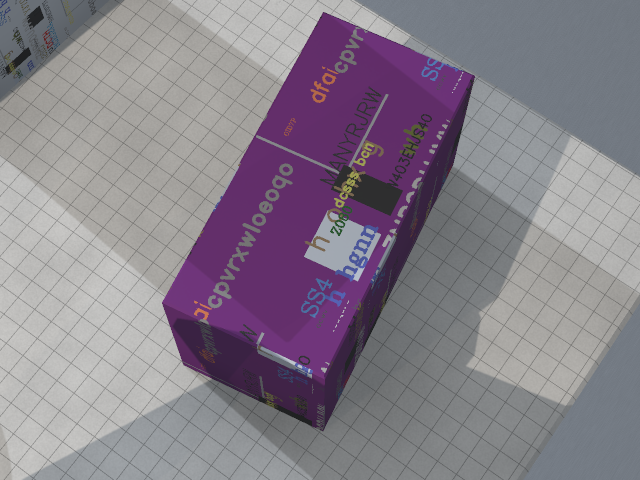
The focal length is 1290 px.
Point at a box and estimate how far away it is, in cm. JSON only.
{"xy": [319, 220], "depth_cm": 43.2}
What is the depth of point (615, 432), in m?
1.413
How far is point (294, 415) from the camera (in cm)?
48.2
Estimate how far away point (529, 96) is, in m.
1.561
